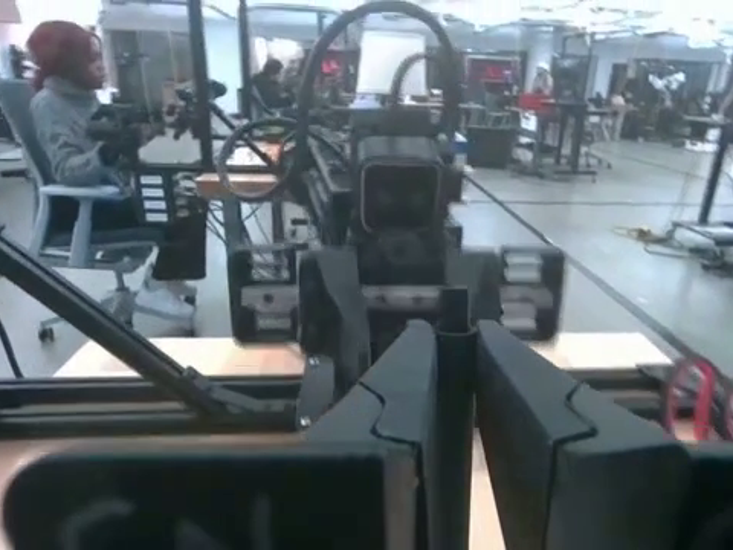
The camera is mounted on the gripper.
> Point (526, 226) and point (608, 35): distance in m? Leave out the unit.
2.51
> Work out how far point (74, 199) is from the camera's viewpoint. Measure in m. Leave out the unit.
1.84
> Point (455, 365) and point (526, 226): which of them is farther from the lens?
point (526, 226)
> Find the distance between point (636, 71) and point (74, 199). Measure in m. Leave out the unit.
5.23
> Depth difference? point (608, 35) vs. point (81, 129). Measure in m. Leave out the unit.
3.09
> Given point (472, 346) and point (636, 71), return the one farther from the camera.
point (636, 71)
